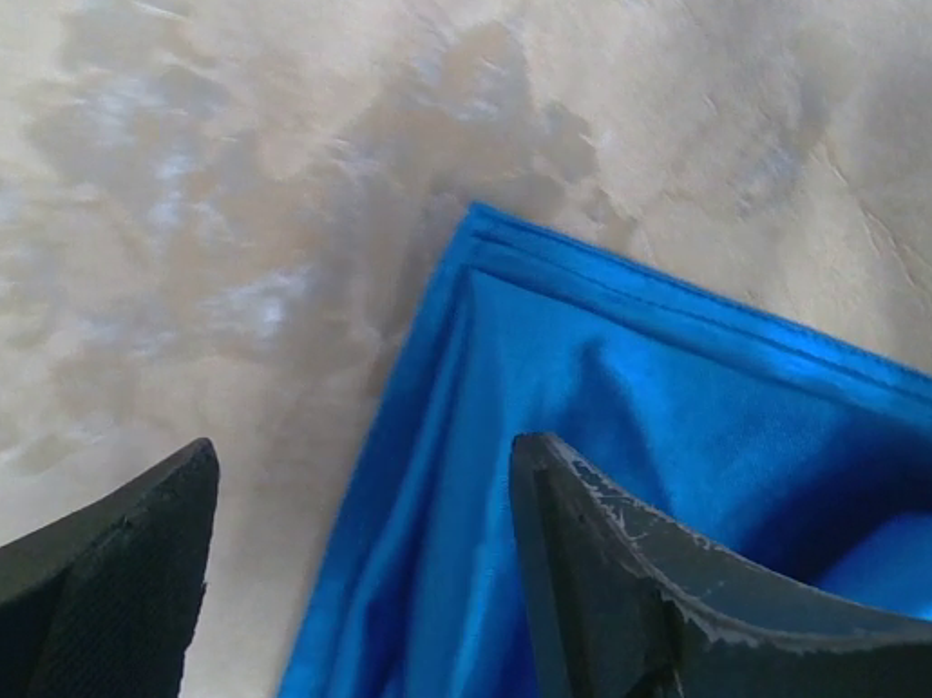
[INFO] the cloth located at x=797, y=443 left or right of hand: right
